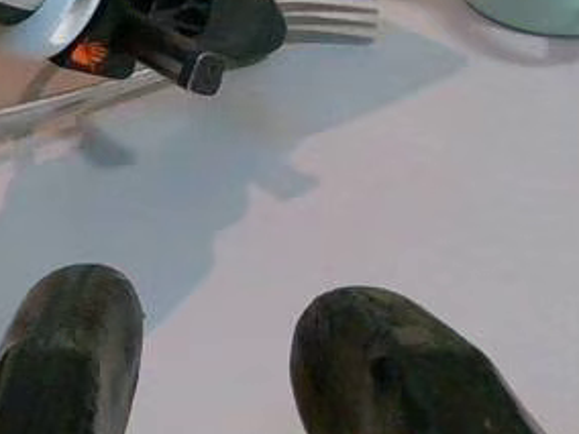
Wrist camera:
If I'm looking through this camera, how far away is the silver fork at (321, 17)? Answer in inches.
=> 13.1 inches
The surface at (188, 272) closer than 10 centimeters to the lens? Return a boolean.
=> false
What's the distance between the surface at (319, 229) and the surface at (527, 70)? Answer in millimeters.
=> 110 millimeters
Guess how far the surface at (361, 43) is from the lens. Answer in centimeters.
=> 32.7 centimeters
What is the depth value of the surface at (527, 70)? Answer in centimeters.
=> 31.4 centimeters
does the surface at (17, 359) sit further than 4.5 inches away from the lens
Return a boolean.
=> false
